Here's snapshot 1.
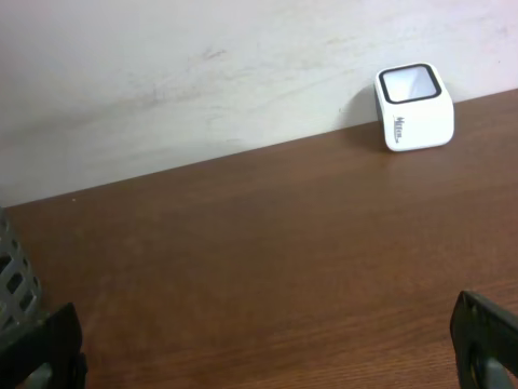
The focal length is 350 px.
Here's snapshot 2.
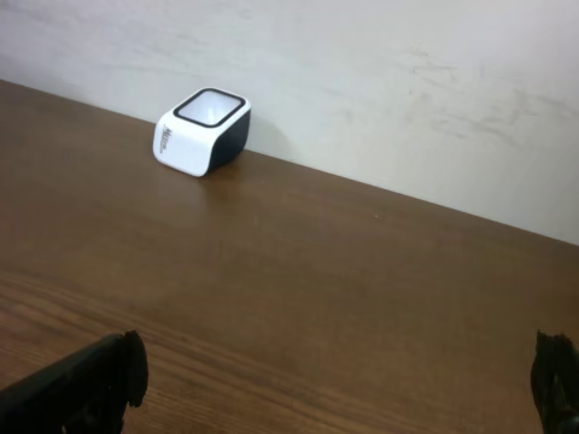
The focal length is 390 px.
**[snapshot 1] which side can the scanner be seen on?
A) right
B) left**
A)

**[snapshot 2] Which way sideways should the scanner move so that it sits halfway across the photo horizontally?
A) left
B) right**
B)

